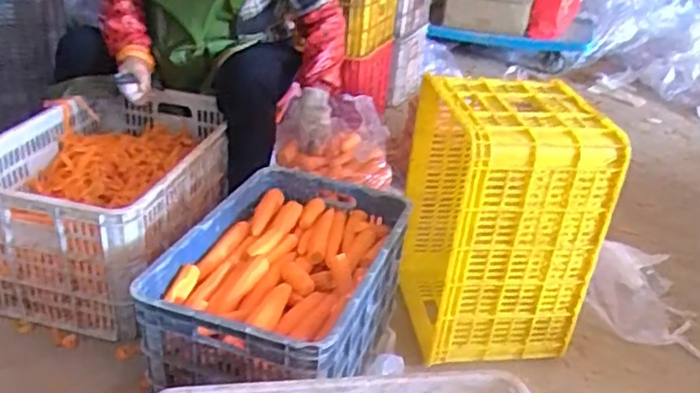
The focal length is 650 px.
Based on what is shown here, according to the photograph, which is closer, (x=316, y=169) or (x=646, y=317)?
(x=646, y=317)

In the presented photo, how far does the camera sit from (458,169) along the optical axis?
1.487 m

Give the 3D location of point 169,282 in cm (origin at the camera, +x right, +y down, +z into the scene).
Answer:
(-32.7, 15.6, 117.1)

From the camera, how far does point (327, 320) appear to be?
1155 millimetres

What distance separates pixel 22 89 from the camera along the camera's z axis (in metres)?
2.052

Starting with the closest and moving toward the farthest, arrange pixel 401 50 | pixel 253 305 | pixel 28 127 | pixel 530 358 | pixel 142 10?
pixel 253 305, pixel 530 358, pixel 28 127, pixel 142 10, pixel 401 50

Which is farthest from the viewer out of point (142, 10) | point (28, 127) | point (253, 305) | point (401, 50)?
point (401, 50)

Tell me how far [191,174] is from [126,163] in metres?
0.283

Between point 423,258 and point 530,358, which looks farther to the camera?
point 423,258

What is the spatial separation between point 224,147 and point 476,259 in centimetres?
71.3

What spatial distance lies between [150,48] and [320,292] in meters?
0.841

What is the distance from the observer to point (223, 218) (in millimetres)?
1328

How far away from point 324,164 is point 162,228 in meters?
0.515

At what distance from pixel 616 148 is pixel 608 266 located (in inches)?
21.65

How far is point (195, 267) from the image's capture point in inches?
46.82

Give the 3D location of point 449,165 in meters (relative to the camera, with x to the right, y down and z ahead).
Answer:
(0.228, -0.070, 1.479)

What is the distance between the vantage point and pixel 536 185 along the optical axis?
3.762 feet

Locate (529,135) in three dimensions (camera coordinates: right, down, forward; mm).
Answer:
(307, -105, 1113)

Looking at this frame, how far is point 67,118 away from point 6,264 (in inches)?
18.85

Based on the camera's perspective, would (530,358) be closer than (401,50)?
Yes

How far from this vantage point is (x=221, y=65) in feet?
5.441

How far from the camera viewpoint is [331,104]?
5.477 ft

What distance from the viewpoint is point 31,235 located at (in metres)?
1.276
